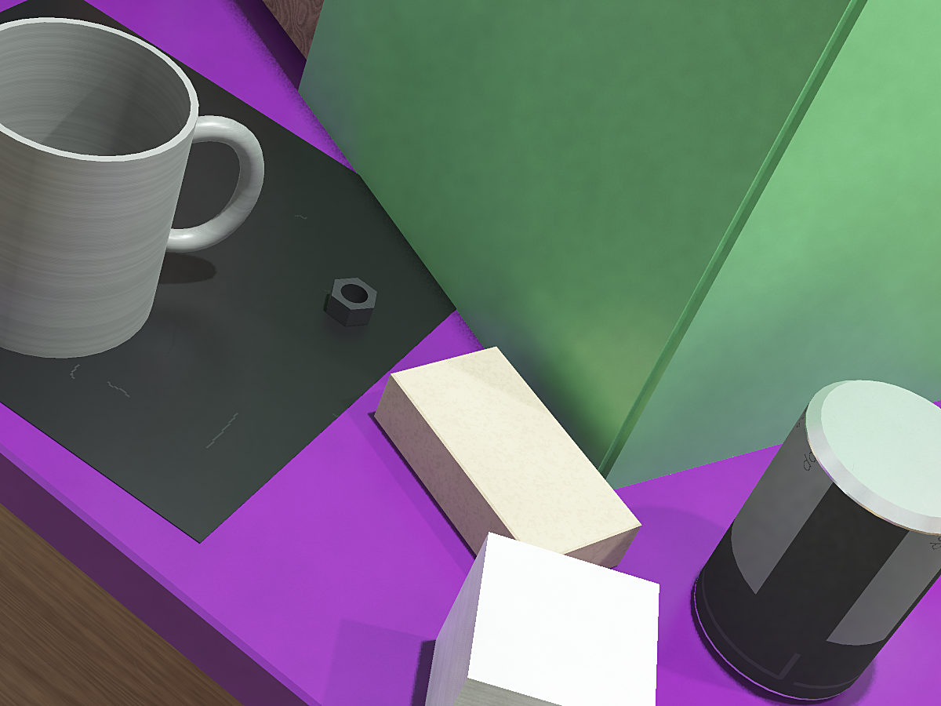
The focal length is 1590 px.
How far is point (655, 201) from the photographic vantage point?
604 mm

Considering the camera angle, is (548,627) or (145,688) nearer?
(548,627)

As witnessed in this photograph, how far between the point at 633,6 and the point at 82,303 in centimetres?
23.8

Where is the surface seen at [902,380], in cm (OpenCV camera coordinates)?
(20.3, 1.3, 74.9)

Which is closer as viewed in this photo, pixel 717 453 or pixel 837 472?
pixel 837 472

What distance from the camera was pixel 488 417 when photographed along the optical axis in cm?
64.1

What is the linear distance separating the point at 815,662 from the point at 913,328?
0.605 ft

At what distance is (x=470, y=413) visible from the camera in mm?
640

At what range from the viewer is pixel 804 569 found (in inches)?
22.66

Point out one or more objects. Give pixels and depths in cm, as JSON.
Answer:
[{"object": "mug", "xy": [93, 206], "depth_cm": 57.8}, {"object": "can", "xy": [830, 543], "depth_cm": 56.4}]

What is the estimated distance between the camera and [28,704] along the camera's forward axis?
119.8 centimetres

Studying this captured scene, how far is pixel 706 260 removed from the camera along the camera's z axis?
58.6 cm

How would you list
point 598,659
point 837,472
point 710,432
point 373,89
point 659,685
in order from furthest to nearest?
point 373,89 → point 710,432 → point 659,685 → point 837,472 → point 598,659

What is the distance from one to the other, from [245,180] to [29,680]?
0.693 m

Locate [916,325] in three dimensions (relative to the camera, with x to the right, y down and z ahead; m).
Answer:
(0.199, -0.012, 0.712)

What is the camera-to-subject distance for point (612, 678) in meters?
0.516

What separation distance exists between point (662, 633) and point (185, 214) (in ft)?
0.922

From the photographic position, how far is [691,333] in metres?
0.610
